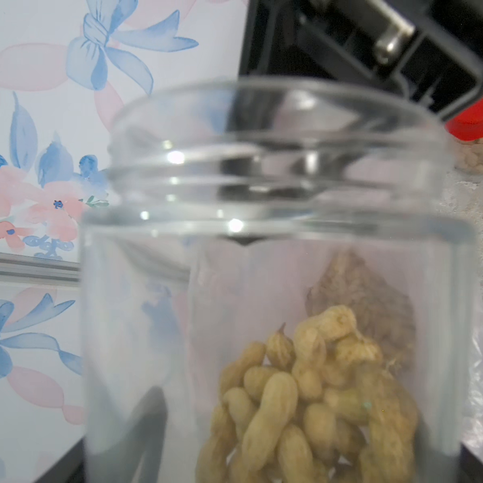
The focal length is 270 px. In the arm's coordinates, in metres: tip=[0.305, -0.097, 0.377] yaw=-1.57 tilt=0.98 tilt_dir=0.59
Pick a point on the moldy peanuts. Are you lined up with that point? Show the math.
Moldy peanuts: pixel (306, 397)
Spot straight below the gripper: (269, 398)
Offset right in the picture ≈ 0.017 m
Offset up in the picture ≈ 0.003 m
Picture right, in the arm's axes = (cos(yaw), sin(yaw)) = (cos(-1.57), sin(-1.57)) = (0.001, -1.000)
Picture up, in the arm's axes = (-sin(yaw), cos(yaw)) = (1.000, 0.001)
Move = offset right * picture right + offset up * picture up = 0.017 * (0.001, -1.000) + 0.003 * (1.000, 0.001) = (0.003, -0.017) m
New position = tip + move = (0.305, -0.097) + (0.003, -0.017) = (0.308, -0.114) m
Distance to move = sqrt(0.003^2 + (-0.017)^2) = 0.017 m
Lined up (within 0.02 m)? 0.017 < 0.02, so yes
